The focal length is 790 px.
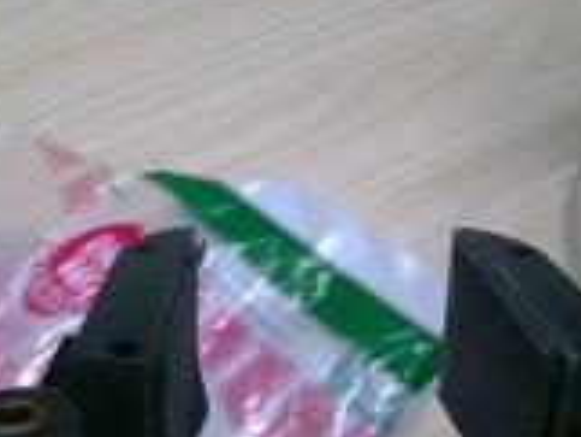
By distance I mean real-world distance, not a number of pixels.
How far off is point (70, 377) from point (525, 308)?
49 millimetres

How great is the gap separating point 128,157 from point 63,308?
98mm

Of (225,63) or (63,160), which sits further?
(225,63)

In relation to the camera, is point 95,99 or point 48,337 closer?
point 48,337

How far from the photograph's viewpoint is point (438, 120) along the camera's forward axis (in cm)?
28.6

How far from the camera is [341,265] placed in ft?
0.543

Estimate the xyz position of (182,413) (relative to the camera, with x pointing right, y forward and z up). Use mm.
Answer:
(-13, 90, -23)

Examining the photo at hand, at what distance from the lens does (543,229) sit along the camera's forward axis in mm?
258

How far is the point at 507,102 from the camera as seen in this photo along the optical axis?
29.7cm

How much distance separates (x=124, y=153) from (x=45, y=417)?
0.188 meters

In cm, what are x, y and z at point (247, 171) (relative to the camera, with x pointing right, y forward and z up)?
(-1.4, 25.6, 1.5)

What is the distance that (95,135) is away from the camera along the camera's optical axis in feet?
0.842

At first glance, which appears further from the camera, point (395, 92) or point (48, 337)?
point (395, 92)

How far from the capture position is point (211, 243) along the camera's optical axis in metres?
0.173

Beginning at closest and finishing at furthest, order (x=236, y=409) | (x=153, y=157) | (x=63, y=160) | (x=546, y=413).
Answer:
(x=546, y=413) → (x=236, y=409) → (x=63, y=160) → (x=153, y=157)

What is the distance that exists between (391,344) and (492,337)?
0.199 feet

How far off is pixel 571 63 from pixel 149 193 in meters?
0.206

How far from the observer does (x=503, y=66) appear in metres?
0.311

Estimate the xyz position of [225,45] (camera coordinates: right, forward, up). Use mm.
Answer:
(-24, 295, 63)

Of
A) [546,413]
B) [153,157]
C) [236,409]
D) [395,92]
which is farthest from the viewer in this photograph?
[395,92]

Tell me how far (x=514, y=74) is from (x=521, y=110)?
0.020 meters

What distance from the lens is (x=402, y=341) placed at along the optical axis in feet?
0.496

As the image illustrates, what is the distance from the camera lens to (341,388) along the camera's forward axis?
0.487 feet
